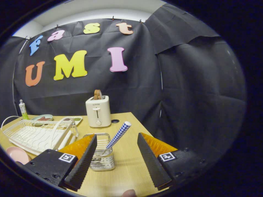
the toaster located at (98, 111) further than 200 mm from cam Yes
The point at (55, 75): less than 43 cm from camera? No
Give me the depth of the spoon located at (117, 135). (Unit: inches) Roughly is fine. Roughly 6 in.
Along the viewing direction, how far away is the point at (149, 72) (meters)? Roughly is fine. About 0.84 m from the camera.
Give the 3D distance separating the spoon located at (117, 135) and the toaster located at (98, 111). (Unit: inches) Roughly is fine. That's roughly 11 in.
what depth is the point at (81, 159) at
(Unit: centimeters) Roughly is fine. 6 cm from the camera.
